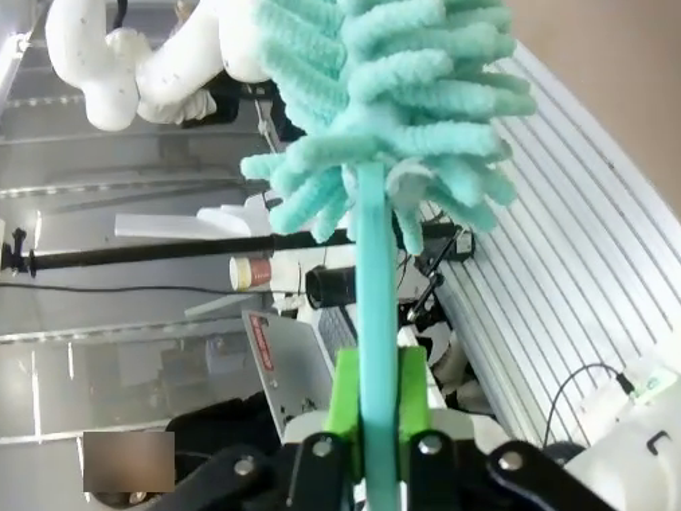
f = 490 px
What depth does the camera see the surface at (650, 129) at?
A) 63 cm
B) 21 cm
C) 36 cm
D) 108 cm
C

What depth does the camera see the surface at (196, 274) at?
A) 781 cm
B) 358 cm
B

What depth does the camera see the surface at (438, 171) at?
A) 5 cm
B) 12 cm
B

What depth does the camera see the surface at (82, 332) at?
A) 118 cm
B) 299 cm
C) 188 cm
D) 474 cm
B

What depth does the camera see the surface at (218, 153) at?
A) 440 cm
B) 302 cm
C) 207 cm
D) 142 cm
A

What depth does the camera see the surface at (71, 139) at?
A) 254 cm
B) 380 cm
B

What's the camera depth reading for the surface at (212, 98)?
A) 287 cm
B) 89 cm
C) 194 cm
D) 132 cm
A

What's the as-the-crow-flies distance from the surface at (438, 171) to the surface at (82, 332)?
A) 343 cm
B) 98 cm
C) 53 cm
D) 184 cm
A

